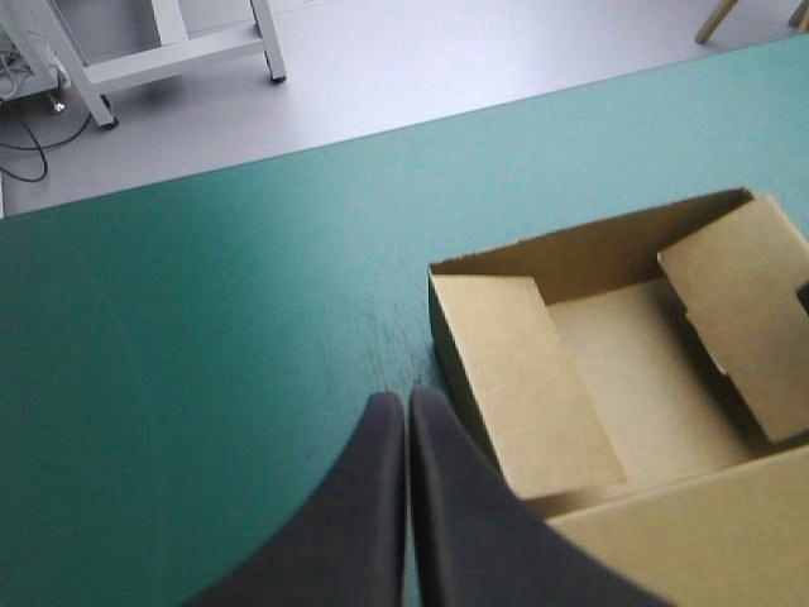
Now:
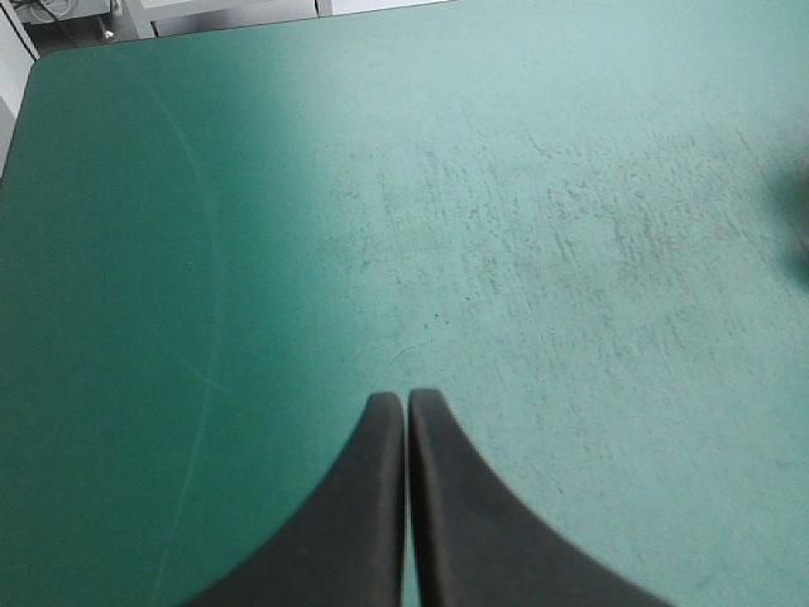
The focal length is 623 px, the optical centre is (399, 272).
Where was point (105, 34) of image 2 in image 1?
[56, 107]
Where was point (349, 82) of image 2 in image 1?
[285, 238]
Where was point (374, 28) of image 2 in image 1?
[308, 170]
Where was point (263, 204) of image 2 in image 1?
[203, 395]
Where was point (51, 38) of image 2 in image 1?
out of view
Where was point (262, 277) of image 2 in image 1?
[204, 488]
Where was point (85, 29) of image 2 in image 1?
[34, 105]
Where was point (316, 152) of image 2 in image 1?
[255, 326]
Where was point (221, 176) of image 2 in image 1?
[159, 365]
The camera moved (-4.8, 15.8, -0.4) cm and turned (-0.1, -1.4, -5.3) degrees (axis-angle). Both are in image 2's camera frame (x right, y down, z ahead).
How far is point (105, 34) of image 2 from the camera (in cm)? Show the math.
Match in image 1: (56, 107)
Lens distortion: small
With the camera's turn undone = (56, 107) rotated by (0.1, 1.4, 5.3) degrees = (92, 78)
Shift in y = 78 - 34 = 44 px
Pixels from centre = 78 - 272 = -194 px
Depth = (focal length * move down - pixels from centre * move ahead) / shift = (623 * 15.8 - (-194) * (-0.4)) / 44 = (9843.4 - 77.6) / 44 = 9765.8 / 44 = 221.9 cm
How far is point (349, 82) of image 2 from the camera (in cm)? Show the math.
Match in image 1: (285, 238)
Lens distortion: small
With the camera's turn undone = (285, 238) rotated by (0.1, 1.4, 5.3) degrees = (304, 227)
Shift in y = 227 - 82 = 145 px
Pixels from centre = 227 - 272 = -45 px
Depth = (focal length * move down - pixels from centre * move ahead) / shift = (623 * 15.8 - (-45) * (-0.4)) / 145 = (9843.4 - 18) / 145 = 9825.4 / 145 = 67.8 cm
